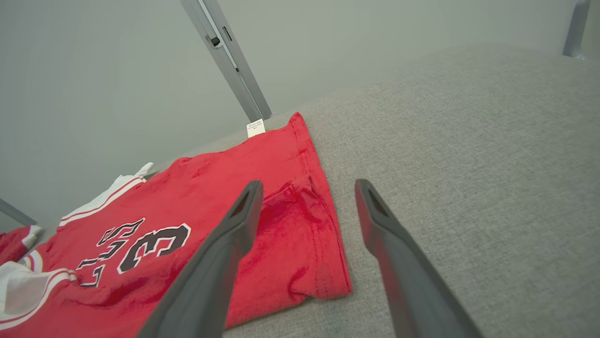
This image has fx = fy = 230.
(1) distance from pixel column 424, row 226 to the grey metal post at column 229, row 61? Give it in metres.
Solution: 0.496
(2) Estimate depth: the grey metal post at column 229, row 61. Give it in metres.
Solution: 0.497
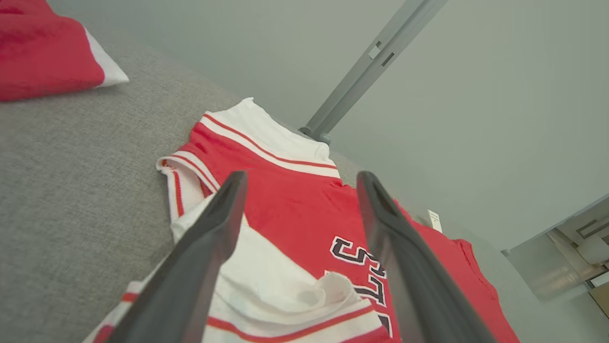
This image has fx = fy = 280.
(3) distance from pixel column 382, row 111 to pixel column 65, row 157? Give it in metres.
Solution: 0.552
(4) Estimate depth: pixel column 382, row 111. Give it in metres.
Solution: 0.590
